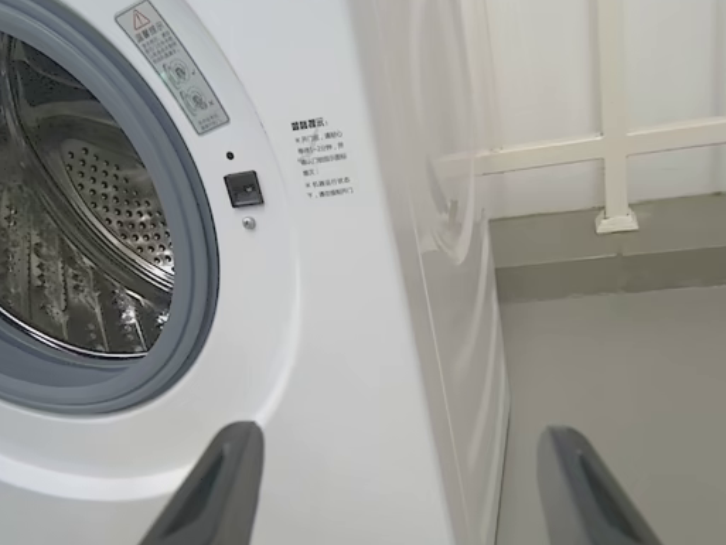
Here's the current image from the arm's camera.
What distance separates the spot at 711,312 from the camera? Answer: ~1.043 m
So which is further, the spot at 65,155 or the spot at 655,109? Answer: The spot at 655,109
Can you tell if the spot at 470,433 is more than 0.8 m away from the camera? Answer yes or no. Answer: No
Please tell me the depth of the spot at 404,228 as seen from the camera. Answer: ~0.423 m
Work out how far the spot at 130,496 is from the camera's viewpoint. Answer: ~0.565 m
